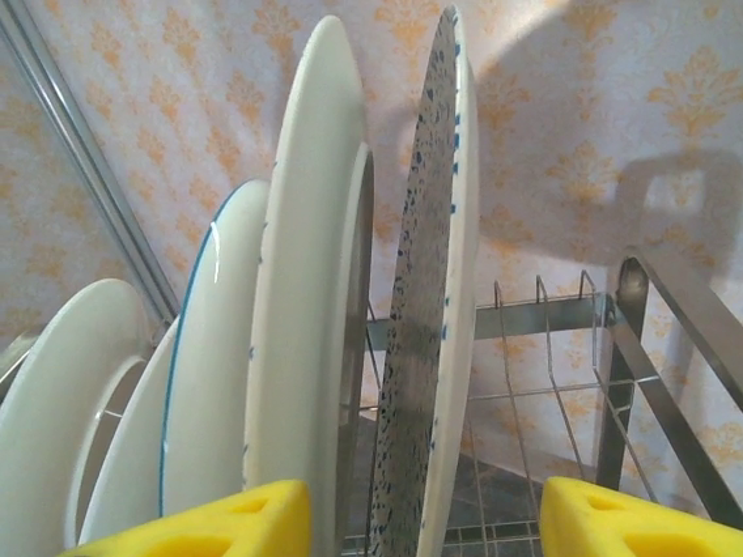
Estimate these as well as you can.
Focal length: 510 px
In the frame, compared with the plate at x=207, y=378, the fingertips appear lower.
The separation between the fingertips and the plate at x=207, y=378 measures 3 inches.
